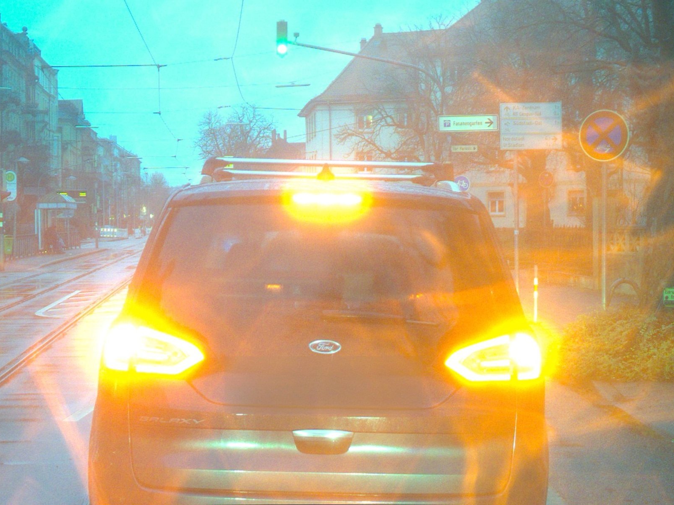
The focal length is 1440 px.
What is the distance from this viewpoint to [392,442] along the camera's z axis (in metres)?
5.11

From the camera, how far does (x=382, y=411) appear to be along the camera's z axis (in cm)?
513

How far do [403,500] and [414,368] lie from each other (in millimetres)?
462

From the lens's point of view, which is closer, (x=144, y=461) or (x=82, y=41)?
(x=144, y=461)

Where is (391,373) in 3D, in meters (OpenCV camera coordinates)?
(0.20, 0.43, 5.17)

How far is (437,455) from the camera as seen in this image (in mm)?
5140

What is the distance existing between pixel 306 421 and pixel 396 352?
1.32 ft

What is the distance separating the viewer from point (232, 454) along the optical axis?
5.09 m

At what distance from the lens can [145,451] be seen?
5.22 meters

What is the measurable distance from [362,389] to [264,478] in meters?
0.47

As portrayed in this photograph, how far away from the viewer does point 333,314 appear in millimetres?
5208

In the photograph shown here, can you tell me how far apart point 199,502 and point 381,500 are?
656mm

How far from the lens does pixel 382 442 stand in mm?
5114

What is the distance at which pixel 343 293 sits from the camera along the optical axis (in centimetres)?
522

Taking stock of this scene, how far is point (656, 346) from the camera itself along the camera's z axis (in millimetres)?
14684

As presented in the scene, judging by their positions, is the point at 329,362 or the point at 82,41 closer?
the point at 329,362

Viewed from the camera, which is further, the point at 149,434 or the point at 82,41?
the point at 82,41

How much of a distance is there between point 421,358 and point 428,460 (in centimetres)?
37

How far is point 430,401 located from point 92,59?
43.1 metres

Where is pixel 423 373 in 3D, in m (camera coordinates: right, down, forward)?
(0.31, 0.43, 5.19)

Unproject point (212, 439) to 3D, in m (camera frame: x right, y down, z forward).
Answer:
(-0.44, 0.66, 5.12)
